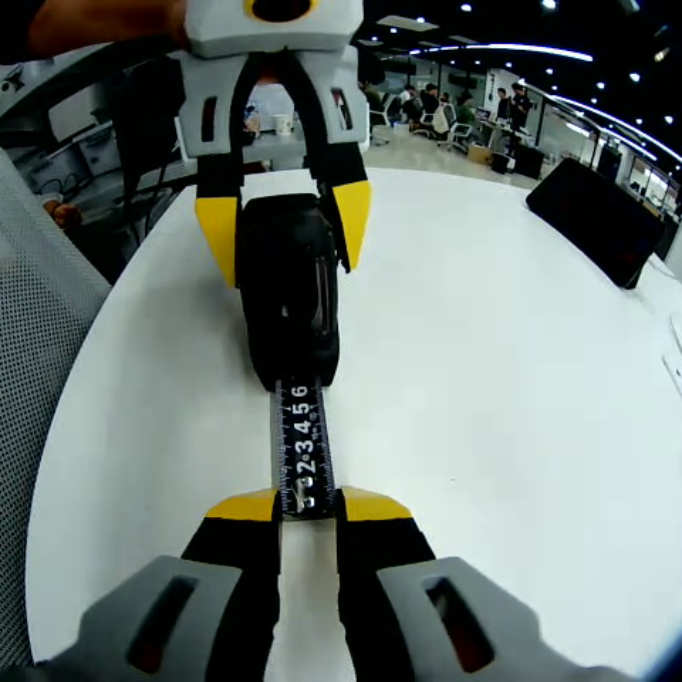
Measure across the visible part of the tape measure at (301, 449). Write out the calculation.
Real span ≈ 2.3 cm
Edge pixels: (277, 451), (328, 448)
Span in the image = √((328 − 277)² + (451 − 448)²) = 51 px
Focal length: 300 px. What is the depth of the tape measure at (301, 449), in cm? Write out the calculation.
Depth = focal length × real span / span in the image = 300 × 2.3 / 51 = 13.5 cm
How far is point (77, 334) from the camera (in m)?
0.215
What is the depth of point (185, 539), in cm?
11.1
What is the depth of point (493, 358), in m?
0.167
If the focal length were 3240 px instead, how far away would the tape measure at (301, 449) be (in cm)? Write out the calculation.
Depth = focal length × real span / span in the image = 3240 × 2.3 / 51 = 146.1 cm
